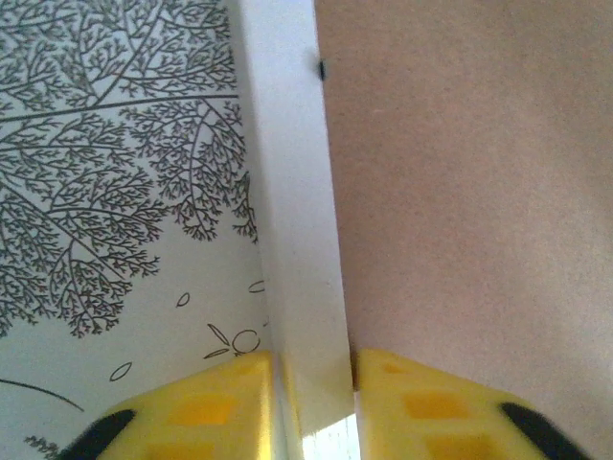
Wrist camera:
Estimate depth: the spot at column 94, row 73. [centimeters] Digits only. 7.8
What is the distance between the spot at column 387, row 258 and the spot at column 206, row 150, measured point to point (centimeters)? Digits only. 5.5
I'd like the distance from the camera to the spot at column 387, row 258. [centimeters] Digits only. 10.3
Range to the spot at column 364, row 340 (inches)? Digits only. 4.1
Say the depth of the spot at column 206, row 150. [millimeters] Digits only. 87
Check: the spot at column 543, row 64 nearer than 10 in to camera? yes
